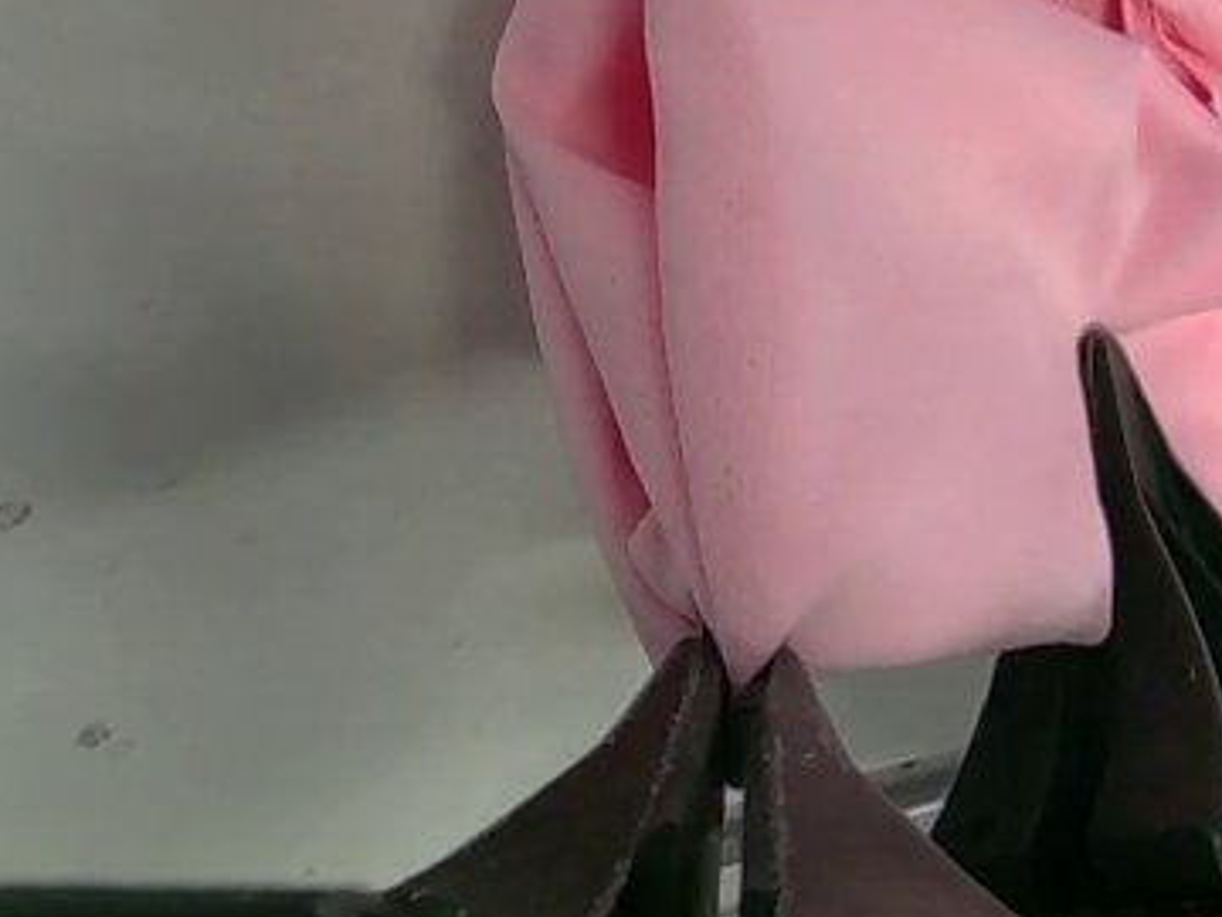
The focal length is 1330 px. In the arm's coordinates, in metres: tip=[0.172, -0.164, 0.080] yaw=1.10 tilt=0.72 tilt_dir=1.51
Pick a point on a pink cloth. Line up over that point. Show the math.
Pink cloth: at (812, 276)
Where the gripper would land: (653, 590)
Gap right in the picture ≈ 0.029 m
Gap up in the picture ≈ 0.031 m
Picture right, in the arm's axes = (cos(yaw), sin(yaw)) = (cos(1.10), sin(1.10)) = (0.454, 0.891)
Picture up, in the arm's axes = (-sin(yaw), cos(yaw)) = (-0.891, 0.454)
Move = gap right * picture right + gap up * picture up = 0.029 * (0.454, 0.891) + 0.031 * (-0.891, 0.454) = (-0.014, 0.040) m
New position = tip + move = (0.172, -0.164) + (-0.014, 0.040) = (0.158, -0.124) m
Distance to move = sqrt((-0.014)^2 + 0.040^2) = 0.042 m
Lined up before the move (within 0.02 m)? 0.042 >= 0.02, so no
